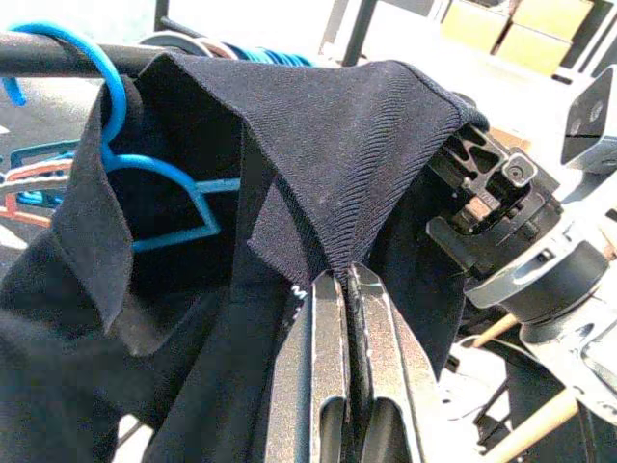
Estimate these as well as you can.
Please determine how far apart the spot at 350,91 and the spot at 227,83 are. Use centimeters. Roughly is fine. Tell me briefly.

The 3D distance between the spot at 350,91 and the spot at 227,83 comes to 4 cm.

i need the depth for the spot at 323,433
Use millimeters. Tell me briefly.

The camera is separated from the spot at 323,433 by 64 mm.

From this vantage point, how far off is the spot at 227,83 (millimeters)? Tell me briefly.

The spot at 227,83 lies at roughly 139 mm from the camera.

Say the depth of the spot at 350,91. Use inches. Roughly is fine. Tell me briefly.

The spot at 350,91 lies at roughly 6 in from the camera.

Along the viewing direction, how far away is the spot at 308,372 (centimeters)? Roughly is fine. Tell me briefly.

The estimated depth of the spot at 308,372 from the camera is 7 cm.

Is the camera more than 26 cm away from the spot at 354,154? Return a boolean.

false

